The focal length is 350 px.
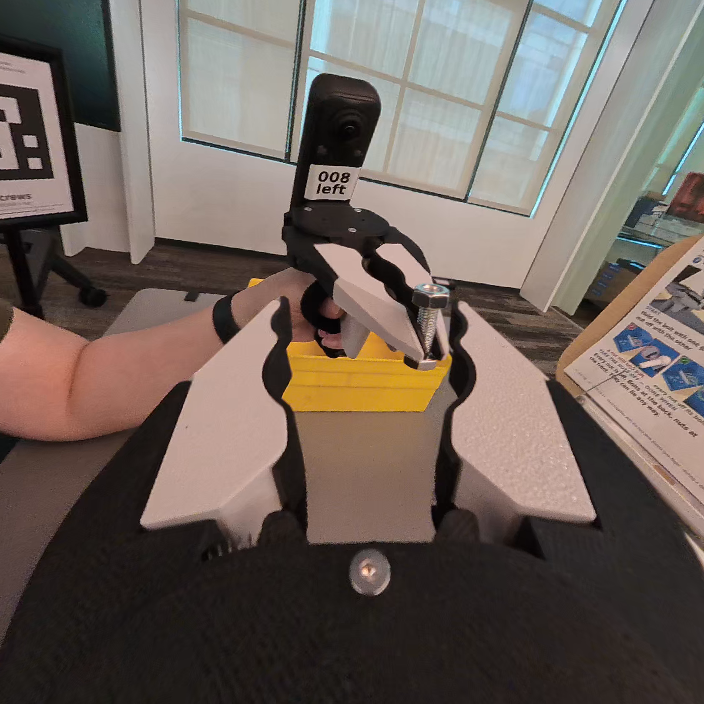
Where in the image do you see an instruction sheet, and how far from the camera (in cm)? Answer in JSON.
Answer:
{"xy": [698, 362], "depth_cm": 31.5}

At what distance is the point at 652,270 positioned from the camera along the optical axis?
37.7 centimetres

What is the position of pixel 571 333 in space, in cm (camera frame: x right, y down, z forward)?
(189.0, -16.6, 286.0)

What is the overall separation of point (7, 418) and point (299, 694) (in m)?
0.413

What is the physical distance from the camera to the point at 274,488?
7.3 centimetres

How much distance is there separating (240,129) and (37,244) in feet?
5.405

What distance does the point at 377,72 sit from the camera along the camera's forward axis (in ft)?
7.686

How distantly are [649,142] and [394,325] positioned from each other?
374.9 cm

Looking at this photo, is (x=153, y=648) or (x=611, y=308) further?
(x=611, y=308)

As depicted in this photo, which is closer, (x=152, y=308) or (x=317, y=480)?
(x=317, y=480)

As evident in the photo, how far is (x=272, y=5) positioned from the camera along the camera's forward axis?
2.080m

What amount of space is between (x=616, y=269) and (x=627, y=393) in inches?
141.43

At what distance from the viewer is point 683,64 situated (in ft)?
7.436

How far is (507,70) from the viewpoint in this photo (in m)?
2.440

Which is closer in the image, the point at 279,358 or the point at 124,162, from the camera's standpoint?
the point at 279,358

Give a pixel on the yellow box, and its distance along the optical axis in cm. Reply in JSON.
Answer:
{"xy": [360, 384], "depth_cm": 47.5}

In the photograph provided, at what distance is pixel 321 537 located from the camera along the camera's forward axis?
0.360m

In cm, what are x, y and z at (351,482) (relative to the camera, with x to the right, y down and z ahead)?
(0.3, 14.7, 41.7)

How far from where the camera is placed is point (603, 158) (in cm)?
262.3
